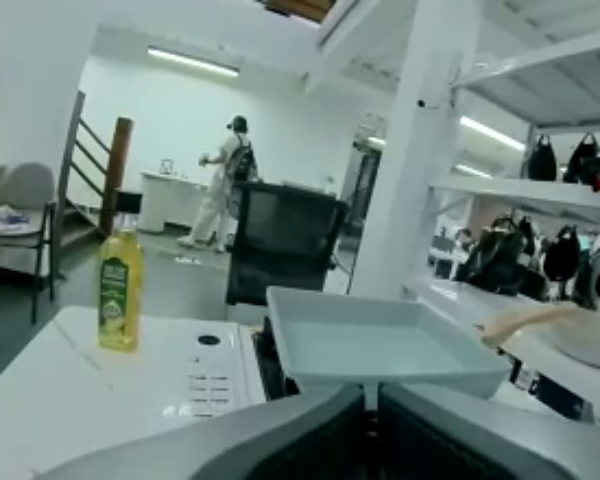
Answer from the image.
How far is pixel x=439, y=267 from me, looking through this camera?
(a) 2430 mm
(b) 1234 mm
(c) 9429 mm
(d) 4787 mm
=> d
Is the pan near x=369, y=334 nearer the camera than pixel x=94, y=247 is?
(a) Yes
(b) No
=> a
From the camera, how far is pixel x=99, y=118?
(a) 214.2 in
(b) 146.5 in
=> b
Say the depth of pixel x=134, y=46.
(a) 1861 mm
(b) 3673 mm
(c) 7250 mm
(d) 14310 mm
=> b
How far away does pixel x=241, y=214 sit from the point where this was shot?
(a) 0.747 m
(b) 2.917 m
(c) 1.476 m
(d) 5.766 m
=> c
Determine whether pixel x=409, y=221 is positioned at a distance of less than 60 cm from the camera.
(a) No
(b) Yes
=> a
